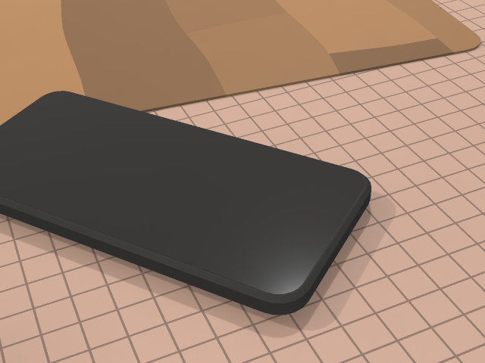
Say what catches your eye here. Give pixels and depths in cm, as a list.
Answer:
- phone (179, 198): 24.6 cm

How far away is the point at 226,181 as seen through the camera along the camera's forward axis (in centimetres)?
25.3

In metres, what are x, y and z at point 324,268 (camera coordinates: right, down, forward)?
(0.025, 0.027, 0.222)

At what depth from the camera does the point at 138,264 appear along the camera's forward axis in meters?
0.230

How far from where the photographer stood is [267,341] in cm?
20.8

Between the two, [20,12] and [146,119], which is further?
[20,12]

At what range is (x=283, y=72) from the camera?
0.331 metres

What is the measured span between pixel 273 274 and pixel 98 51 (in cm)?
18.4

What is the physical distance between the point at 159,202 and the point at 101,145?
43 millimetres

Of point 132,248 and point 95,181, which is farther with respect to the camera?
point 95,181

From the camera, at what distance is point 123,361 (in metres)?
0.204

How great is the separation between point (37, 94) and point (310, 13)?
149 mm

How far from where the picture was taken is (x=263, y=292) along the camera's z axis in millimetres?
210

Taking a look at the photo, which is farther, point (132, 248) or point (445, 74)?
point (445, 74)

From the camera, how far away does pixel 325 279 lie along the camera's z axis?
0.744 ft

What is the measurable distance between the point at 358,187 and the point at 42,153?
0.118 meters

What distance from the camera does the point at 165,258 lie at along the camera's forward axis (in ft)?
0.733

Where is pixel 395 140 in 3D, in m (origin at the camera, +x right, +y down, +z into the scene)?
(0.061, -0.016, 0.287)
